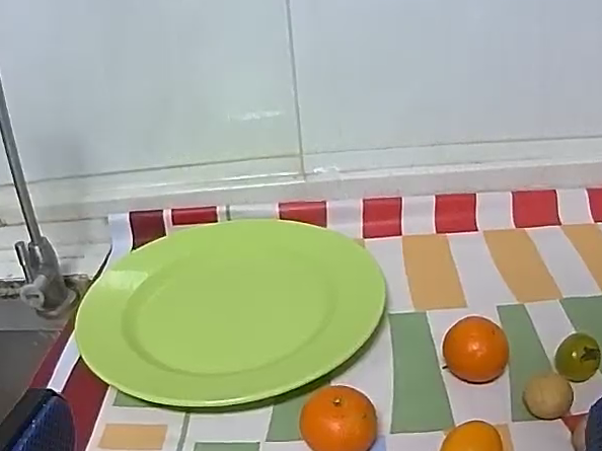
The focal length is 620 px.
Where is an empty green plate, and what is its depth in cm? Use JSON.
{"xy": [232, 312], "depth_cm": 43.6}
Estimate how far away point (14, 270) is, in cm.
52.2
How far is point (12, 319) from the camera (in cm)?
47.7
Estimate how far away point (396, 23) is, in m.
0.492
